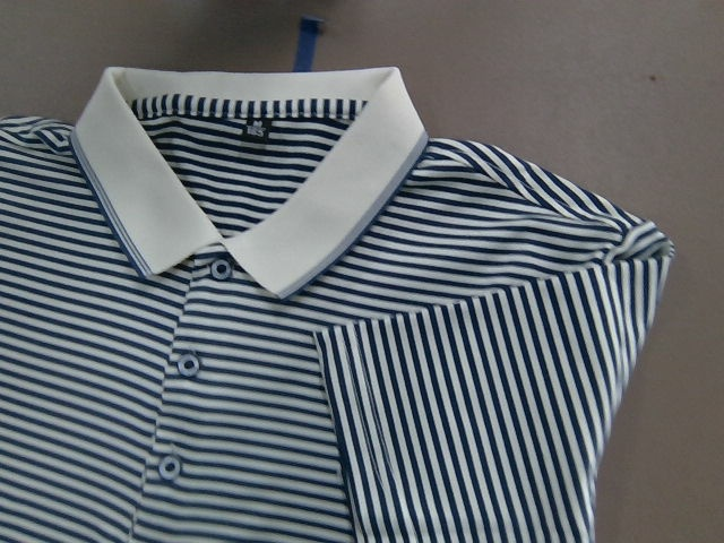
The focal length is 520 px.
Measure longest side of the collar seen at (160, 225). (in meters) 0.162 metres
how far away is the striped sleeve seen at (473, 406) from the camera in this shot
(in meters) 0.243 metres
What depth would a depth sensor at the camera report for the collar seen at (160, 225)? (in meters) 0.270 metres
